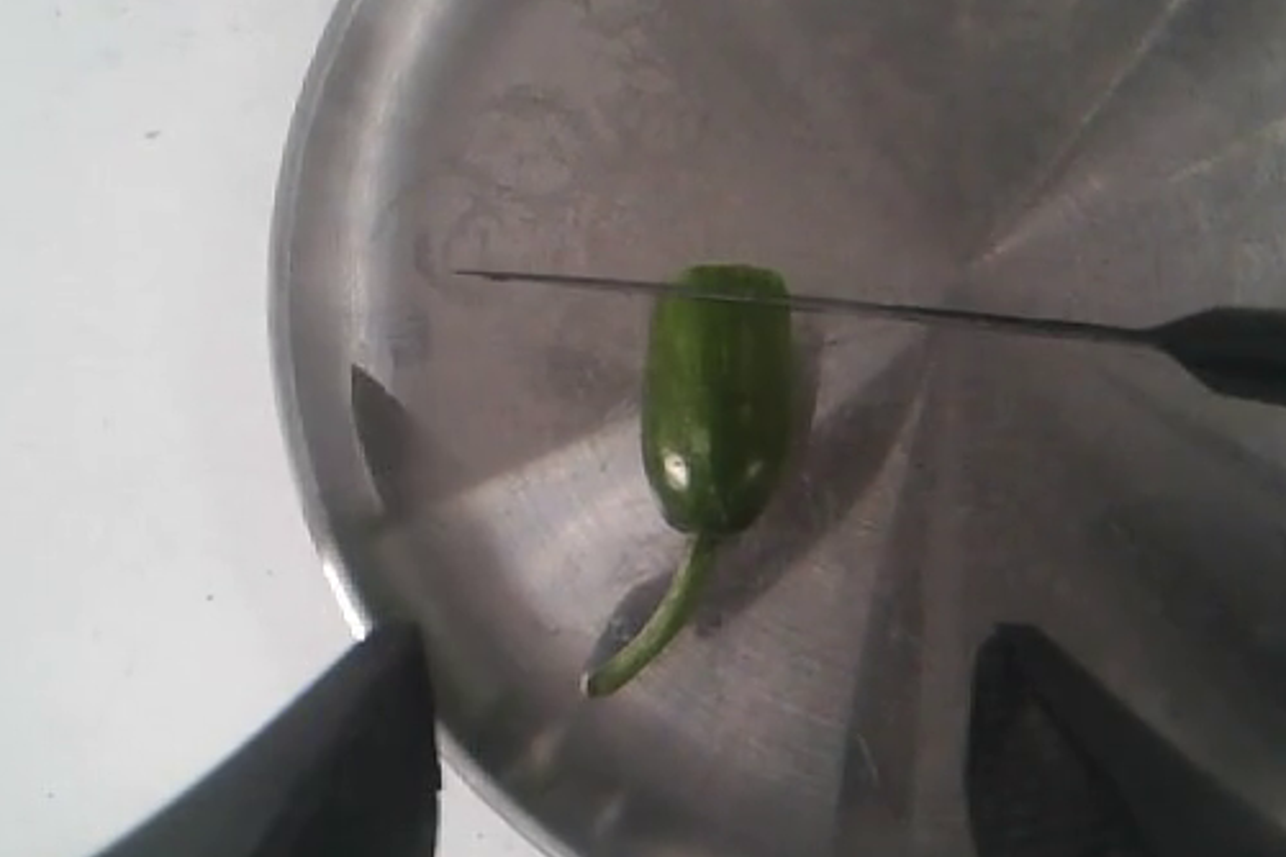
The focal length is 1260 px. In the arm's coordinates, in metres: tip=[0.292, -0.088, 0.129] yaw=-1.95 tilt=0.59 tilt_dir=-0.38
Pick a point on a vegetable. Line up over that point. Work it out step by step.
Vegetable: at (720, 416)
Going straight down, the gripper lands at: (698, 696)
Offset right in the image ~ 0.004 m
Offset up in the image ~ 0.047 m
Image right, in the arm's axes = (cos(yaw), sin(yaw)) = (cos(-1.95), sin(-1.95)) = (-0.370, -0.929)
Image up, in the arm's axes = (-sin(yaw), cos(yaw)) = (0.929, -0.370)
Move = offset right * image right + offset up * image up = 0.004 * (-0.370, -0.929) + 0.047 * (0.929, -0.370) = (0.042, -0.021) m
Goal = tip + move = (0.292, -0.088) + (0.042, -0.021) = (0.334, -0.109) m
Length of the move = sqrt(0.042**2 + (-0.021)**2) = 0.047 m
Lined up before moving (within 0.02 m)? 0.047 >= 0.02, so no
